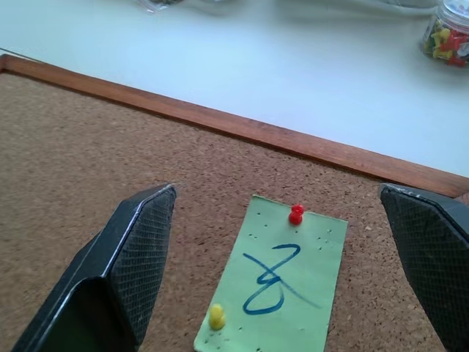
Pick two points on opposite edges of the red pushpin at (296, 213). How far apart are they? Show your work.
Real size ≈ 1.2 cm
Endpoints: (294, 225), (298, 204)
Size in pixels = sqrt((298 - 294)^2 + (225 - 204)^2) = 21 px
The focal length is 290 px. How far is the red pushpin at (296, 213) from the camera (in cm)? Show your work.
Distance = focal length * real size / size in pixels = 290 * 1.2 / 21 = 16.6 cm
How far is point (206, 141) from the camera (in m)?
0.193
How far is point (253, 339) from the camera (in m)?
0.123
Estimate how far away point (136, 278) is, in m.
0.068
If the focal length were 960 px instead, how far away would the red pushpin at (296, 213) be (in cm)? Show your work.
Distance = focal length * real size / size in pixels = 960 * 1.2 / 21 = 54.9 cm
